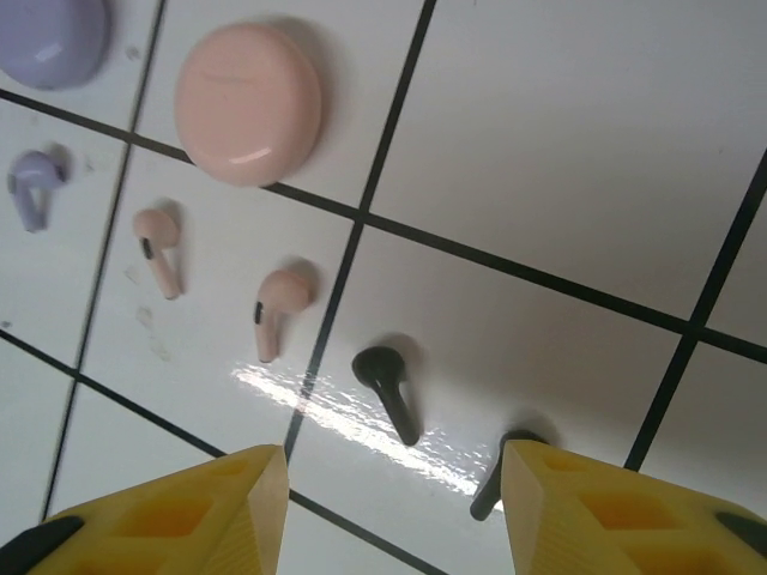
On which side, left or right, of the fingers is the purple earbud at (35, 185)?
Left

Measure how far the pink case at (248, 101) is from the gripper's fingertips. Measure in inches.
4 in

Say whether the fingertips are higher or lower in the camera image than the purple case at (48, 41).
Lower

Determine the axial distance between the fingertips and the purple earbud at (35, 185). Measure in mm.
116 mm

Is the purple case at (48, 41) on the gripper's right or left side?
Left

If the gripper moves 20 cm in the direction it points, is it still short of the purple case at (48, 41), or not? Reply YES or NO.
NO

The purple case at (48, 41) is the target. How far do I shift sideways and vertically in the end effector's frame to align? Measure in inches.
Left by 5 in, then up by 3 in

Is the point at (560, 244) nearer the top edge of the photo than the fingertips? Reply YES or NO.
YES

